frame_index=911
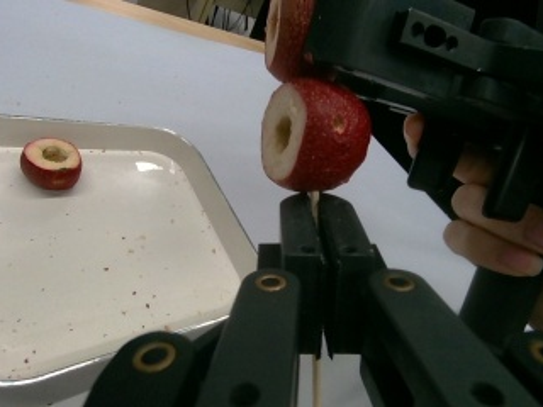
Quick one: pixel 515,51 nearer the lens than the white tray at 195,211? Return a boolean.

true

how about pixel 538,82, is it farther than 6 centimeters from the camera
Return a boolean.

true

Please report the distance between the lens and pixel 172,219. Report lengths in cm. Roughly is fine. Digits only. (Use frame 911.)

24

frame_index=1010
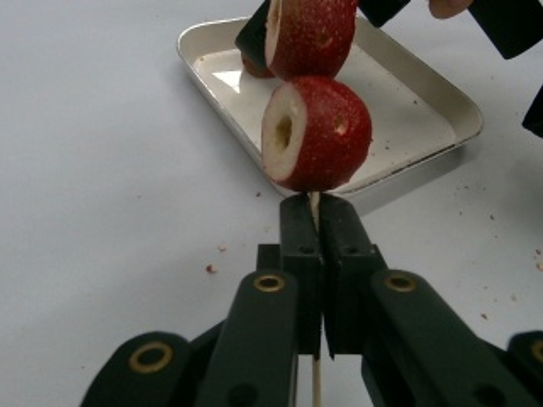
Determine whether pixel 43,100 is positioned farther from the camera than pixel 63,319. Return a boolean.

true

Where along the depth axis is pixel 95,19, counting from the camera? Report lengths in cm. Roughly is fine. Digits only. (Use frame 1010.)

25

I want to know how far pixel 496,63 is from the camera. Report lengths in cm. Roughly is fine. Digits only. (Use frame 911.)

9

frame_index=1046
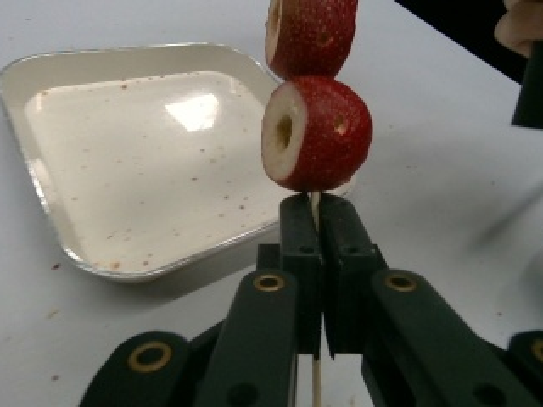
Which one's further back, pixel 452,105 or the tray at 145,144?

pixel 452,105

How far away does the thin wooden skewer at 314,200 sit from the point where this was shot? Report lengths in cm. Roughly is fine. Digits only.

10

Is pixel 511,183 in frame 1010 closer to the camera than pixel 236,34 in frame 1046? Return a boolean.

true

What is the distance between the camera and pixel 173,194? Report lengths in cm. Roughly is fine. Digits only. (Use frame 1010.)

17

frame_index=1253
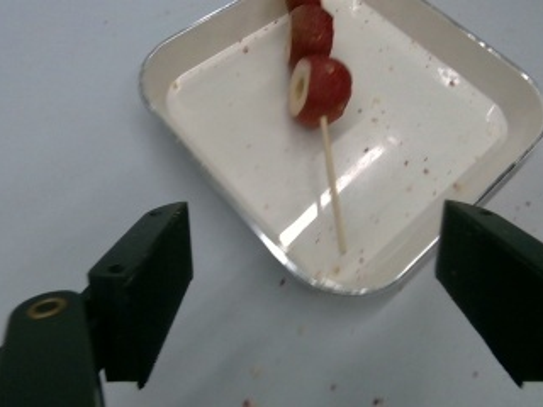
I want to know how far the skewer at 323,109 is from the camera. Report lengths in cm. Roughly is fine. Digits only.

16

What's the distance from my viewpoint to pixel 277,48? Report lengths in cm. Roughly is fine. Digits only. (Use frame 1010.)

10

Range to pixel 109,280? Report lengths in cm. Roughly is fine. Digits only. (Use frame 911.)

19

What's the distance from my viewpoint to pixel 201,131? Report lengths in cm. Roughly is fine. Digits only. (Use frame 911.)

33

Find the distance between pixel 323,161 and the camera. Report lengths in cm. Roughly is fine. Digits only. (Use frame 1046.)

9

